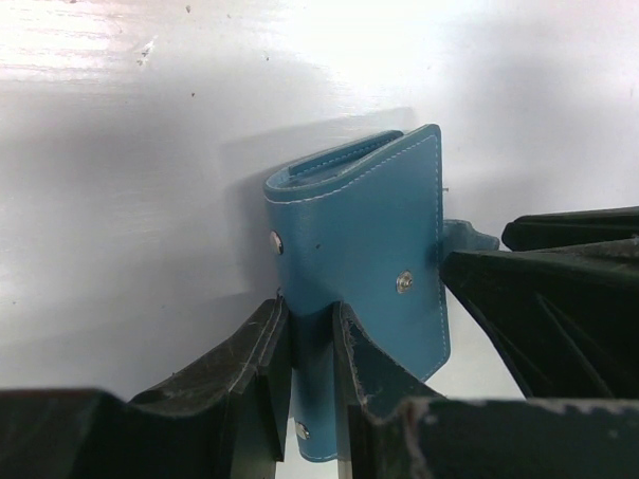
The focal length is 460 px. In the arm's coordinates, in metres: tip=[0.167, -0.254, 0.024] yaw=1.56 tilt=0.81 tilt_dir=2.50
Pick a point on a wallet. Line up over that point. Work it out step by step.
Wallet: pixel (364, 237)
Going straight down, the gripper lands at: (287, 294)
Error right in the picture: about 0.013 m
Error up in the picture: about 0.025 m
Picture right, in the arm's axes = (cos(yaw), sin(yaw)) = (cos(1.56), sin(1.56)) = (0.011, 1.000)
Picture up, in the arm's axes = (-sin(yaw), cos(yaw)) = (-1.000, 0.011)
Move = error right * picture right + error up * picture up = 0.013 * (0.011, 1.000) + 0.025 * (-1.000, 0.011) = (-0.025, 0.013) m
Goal = tip + move = (0.167, -0.254) + (-0.025, 0.013) = (0.142, -0.241) m
Length of the move = sqrt((-0.025)^2 + 0.013^2) = 0.028 m
Lined up before the move (within 0.02 m)? 0.028 >= 0.02, so no
